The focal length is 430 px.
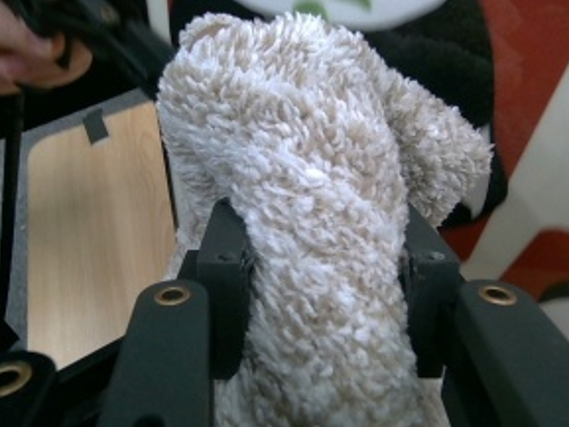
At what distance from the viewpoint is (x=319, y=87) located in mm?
84

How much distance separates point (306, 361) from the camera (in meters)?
0.073

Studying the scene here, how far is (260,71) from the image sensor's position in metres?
0.085

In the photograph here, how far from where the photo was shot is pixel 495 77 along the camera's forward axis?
0.118 metres

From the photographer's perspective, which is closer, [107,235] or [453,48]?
[453,48]

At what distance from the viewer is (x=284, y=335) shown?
74mm

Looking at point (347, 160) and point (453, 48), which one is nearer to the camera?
point (347, 160)

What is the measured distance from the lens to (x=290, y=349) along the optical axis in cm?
7.4

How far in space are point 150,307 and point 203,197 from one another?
0.046m

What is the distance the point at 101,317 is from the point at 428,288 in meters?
0.306

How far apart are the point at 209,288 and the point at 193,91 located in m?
0.040

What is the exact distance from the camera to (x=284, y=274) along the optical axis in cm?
7.7

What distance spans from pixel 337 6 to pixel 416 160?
66mm

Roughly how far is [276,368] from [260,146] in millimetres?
41

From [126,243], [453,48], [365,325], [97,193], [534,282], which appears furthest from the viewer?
[97,193]

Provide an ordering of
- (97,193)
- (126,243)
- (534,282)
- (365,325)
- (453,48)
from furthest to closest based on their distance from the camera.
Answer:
(97,193)
(126,243)
(534,282)
(453,48)
(365,325)

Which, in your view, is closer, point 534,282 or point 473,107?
point 473,107

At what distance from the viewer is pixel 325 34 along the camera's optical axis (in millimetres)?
87

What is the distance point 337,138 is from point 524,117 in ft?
0.225

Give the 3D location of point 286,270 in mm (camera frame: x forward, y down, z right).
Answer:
(77, 10, 0)

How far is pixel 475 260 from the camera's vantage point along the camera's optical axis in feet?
0.505

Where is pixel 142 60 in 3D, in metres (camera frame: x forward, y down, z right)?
(0.169, -0.062, -0.057)

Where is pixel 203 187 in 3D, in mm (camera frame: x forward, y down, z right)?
(106, -6, -20)
